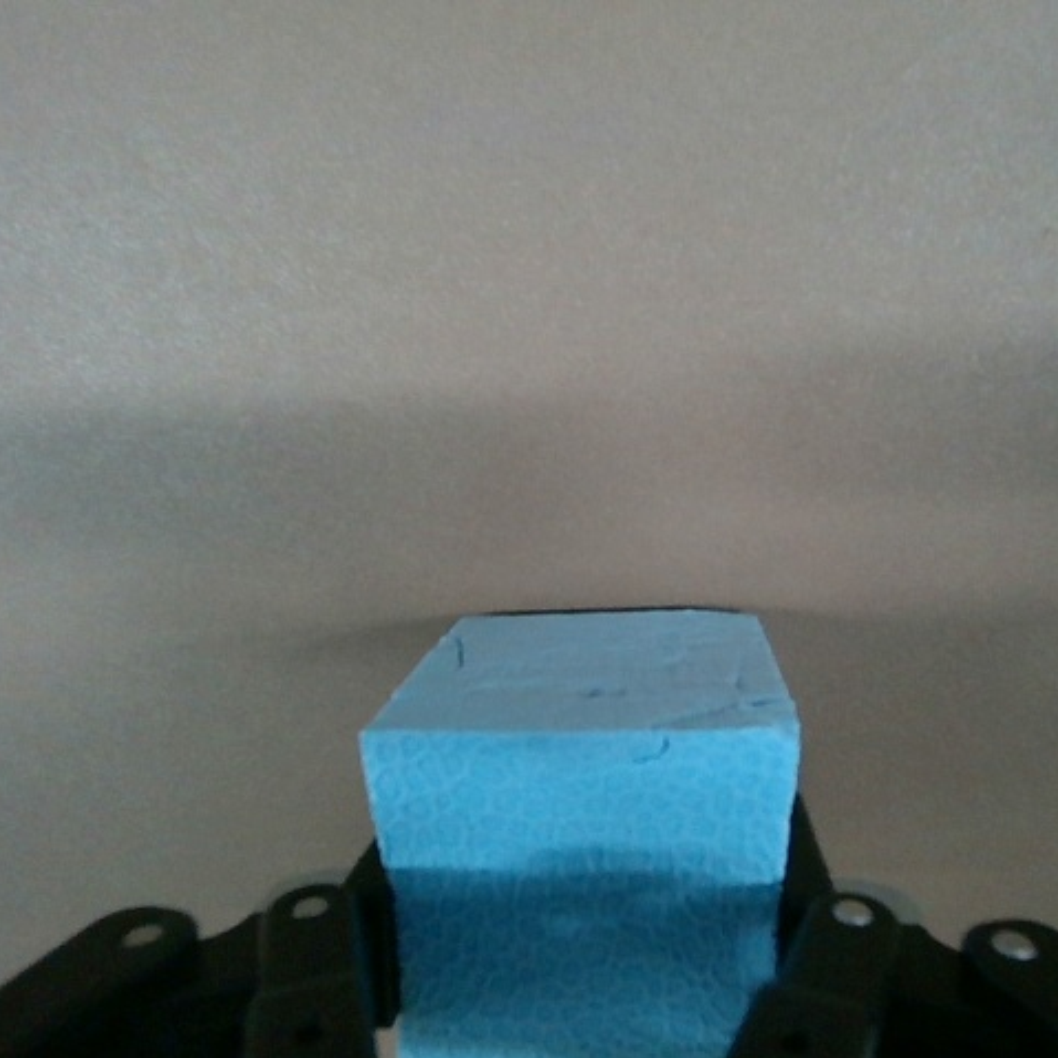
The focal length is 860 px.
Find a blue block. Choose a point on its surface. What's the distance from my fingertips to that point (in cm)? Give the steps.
Where the fingertips would meet: at (604, 863), depth ≈ 16.4 cm
Blue block: at (586, 774), depth ≈ 11.7 cm
Forward = object depth − fingertip depth = 11.7 − 16.4 = -4.7 cm
Right of the fingertips ≈ 0.1 cm
Down from the fingertips ≈ -3.0 cm
Total distance = √(forward² + right² + down²) = √((-4.7)² + 0.1² + (-3.0)²) = 5.6 cm
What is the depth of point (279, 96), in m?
0.148
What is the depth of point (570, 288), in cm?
15.5
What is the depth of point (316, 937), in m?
0.106
